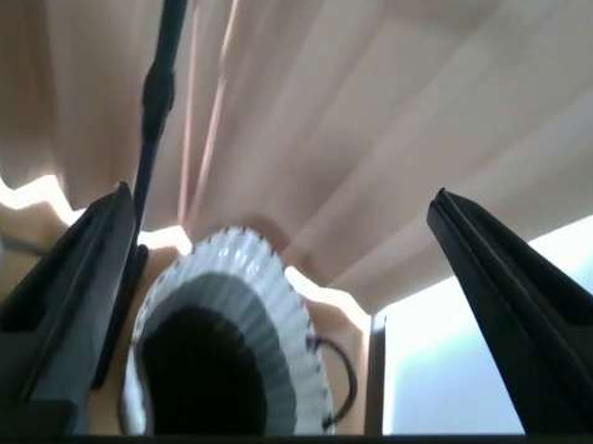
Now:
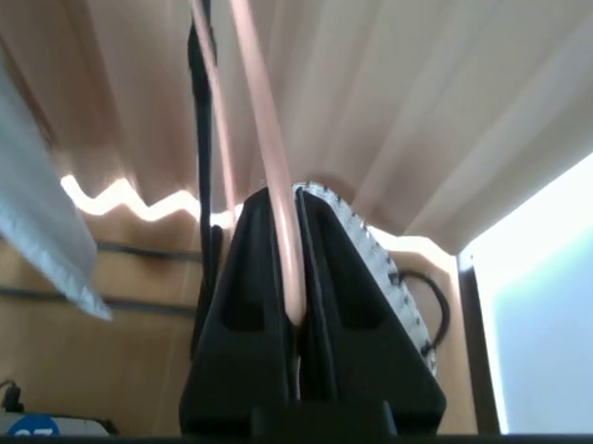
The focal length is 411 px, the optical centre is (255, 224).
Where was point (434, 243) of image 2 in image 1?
[354, 300]
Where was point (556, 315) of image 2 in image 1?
[449, 395]
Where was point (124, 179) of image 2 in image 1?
[52, 175]
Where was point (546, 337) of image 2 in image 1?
[437, 414]
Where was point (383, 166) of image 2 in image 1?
[321, 222]
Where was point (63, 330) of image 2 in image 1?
out of view
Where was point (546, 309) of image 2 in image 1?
[442, 387]
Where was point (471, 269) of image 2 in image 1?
[382, 330]
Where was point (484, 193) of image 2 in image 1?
[408, 265]
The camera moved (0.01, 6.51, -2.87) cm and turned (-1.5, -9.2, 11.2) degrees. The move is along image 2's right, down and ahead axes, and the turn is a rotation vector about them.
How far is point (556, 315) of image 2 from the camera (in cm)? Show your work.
Match in image 1: (449, 395)
Lens distortion: small
Corrected for the turn = (449, 395) rotated by (1.5, 9.2, -11.2) degrees = (567, 348)
Shift in y = 348 - 315 = 33 px
Pixels from centre = 348 - 224 = 124 px
Depth = (focal length * move down - pixels from centre * move ahead) / shift = (411 * 6.51 - 124 * (-2.87)) / 33 = (2675.61 - (-355.88)) / 33 = 3031.49 / 33 = 91.9 cm
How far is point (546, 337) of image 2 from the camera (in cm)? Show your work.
Match in image 1: (437, 414)
Lens distortion: small
Corrected for the turn = (437, 414) rotated by (1.5, 9.2, -11.2) degrees = (557, 370)
Shift in y = 370 - 337 = 33 px
Pixels from centre = 370 - 224 = 146 px
Depth = (focal length * move down - pixels from centre * move ahead) / shift = (411 * 6.51 - 146 * (-2.87)) / 33 = (2675.61 - (-419.02)) / 33 = 3094.63 / 33 = 93.8 cm
